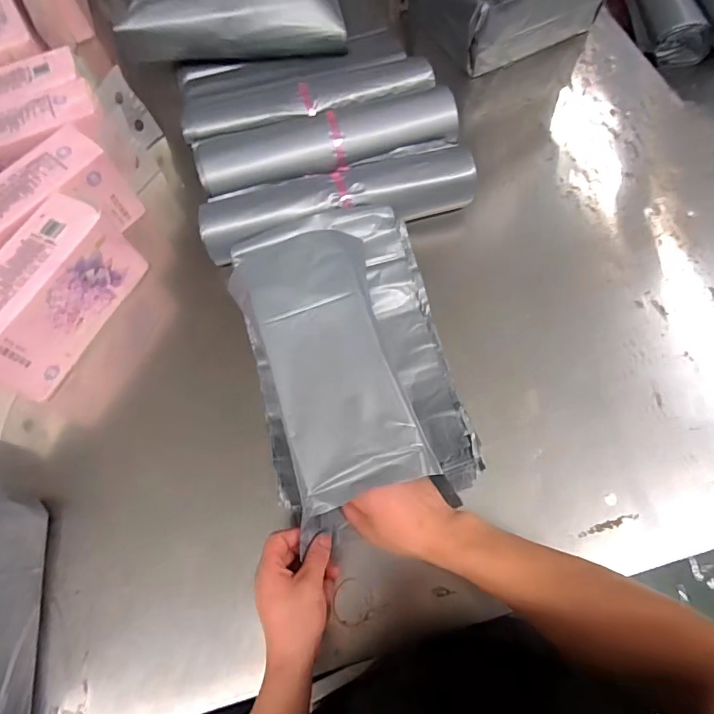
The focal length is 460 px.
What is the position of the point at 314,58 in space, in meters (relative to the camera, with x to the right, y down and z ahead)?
(-0.080, -0.560, 0.861)

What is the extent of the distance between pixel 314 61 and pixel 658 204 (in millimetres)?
646

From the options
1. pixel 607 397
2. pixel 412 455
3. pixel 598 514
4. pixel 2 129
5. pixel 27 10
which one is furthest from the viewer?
pixel 27 10

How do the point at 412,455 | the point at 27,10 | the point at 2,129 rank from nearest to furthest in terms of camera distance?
the point at 412,455 → the point at 2,129 → the point at 27,10

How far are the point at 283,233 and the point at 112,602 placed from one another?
495 mm

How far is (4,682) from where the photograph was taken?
1.501 feet

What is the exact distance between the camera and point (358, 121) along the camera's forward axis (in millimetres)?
720

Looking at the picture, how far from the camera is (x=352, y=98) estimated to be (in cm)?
74.8

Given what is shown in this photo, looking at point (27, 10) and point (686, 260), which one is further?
point (27, 10)

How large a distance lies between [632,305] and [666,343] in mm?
70

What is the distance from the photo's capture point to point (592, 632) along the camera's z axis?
36.6 centimetres

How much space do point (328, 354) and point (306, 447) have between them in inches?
3.95

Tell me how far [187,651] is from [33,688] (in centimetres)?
16.8

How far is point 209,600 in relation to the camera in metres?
0.522

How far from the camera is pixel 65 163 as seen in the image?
25.32 inches

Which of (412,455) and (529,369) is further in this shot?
(529,369)

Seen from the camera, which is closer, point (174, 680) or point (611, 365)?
point (174, 680)

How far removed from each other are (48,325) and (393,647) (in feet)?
1.879

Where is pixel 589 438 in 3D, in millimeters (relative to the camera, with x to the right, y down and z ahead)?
(293, 102, 577)

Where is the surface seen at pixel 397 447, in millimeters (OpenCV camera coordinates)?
(41, 91, 464)

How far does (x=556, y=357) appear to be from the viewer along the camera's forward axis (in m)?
0.638

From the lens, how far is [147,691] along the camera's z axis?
0.485m

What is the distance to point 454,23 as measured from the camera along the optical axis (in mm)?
832
